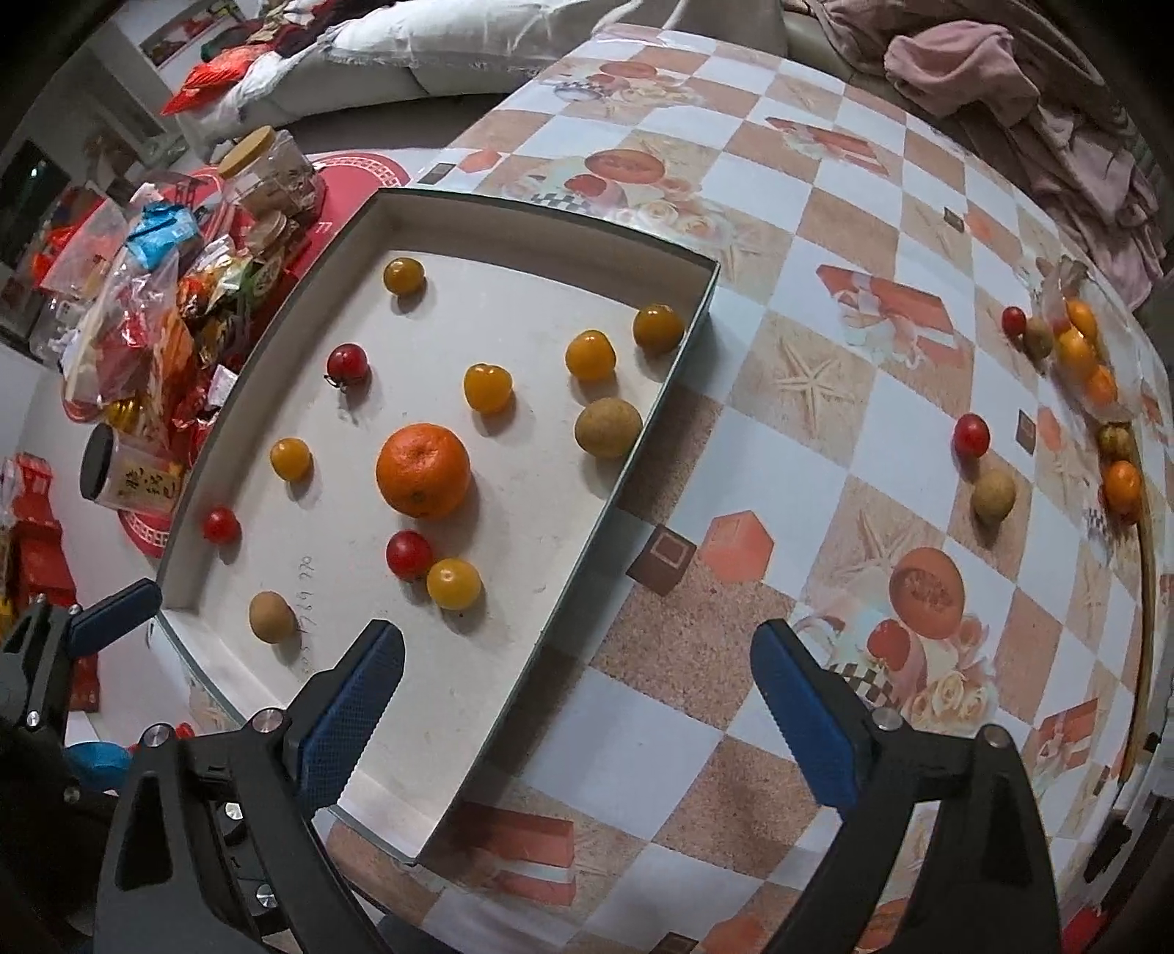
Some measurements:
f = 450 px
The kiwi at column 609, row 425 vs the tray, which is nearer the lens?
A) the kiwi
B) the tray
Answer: A)
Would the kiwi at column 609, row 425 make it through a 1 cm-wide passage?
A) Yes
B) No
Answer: B)
